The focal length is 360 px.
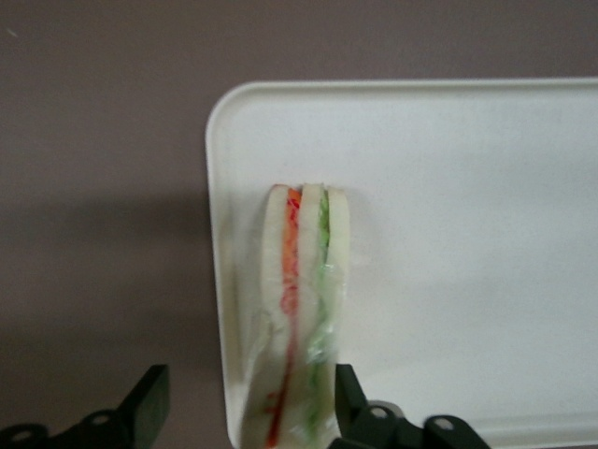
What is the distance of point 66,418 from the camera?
25.7 centimetres

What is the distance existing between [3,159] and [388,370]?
0.291m

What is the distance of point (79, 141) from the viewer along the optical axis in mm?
225

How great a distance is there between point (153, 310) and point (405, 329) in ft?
0.581

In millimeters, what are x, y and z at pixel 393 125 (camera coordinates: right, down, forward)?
(60, -67, 234)

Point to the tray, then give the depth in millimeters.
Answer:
(448,187), 243 millimeters

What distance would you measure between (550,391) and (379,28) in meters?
0.291

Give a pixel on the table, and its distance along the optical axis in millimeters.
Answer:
[94,235], 236 millimeters

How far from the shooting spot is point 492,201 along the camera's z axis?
0.247 meters

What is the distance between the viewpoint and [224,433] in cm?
26.7

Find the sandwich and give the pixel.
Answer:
(299, 309)

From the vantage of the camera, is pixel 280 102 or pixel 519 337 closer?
pixel 280 102

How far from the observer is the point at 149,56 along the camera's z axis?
0.718ft

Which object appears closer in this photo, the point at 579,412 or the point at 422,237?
the point at 422,237

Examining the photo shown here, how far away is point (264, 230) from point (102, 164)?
0.385ft

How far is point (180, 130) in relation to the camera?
0.746 feet

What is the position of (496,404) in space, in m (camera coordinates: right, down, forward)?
(0.149, 0.134, 0.275)

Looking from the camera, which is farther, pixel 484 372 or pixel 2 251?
pixel 484 372

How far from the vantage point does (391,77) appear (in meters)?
0.229

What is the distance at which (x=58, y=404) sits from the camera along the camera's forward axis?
25.5 centimetres
